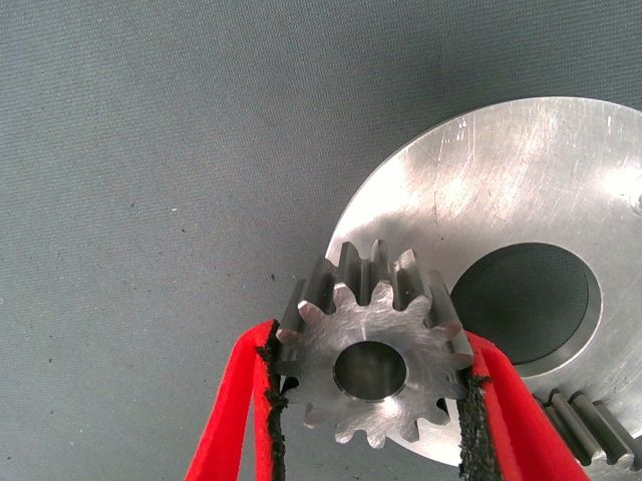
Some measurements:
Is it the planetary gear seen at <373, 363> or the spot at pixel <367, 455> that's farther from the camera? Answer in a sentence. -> Of the two, the planetary gear seen at <373, 363> and the spot at pixel <367, 455>, the farther is the spot at pixel <367, 455>.
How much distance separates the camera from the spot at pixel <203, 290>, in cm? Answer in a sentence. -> The range from the camera to the spot at pixel <203, 290> is 14.0 centimeters.
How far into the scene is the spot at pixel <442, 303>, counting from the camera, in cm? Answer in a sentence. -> The spot at pixel <442, 303> has a depth from the camera of 8.2 centimeters.
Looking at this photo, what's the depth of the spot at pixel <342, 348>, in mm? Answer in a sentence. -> From the lens, the spot at pixel <342, 348> is about 80 millimeters away.
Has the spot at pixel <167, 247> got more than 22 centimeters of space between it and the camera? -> no
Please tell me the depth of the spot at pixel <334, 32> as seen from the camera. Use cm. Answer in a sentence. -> The spot at pixel <334, 32> lies at roughly 11.2 centimeters from the camera.
